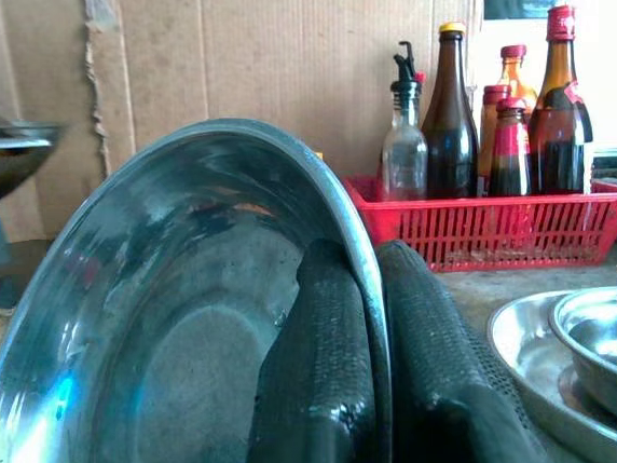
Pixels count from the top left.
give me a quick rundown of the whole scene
Two dark gripper fingers are holding the rim of a big shiny metal bowl in the foreground. Behind it, a red plastic basket holds several glass bottles, with cardboard covering much of the background. More metal dishware sits at the right edge.
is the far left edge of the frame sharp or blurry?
Blurry
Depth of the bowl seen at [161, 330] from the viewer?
Approximately 16.8 centimetres.
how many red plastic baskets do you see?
One
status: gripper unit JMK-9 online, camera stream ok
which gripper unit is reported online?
JMK-9
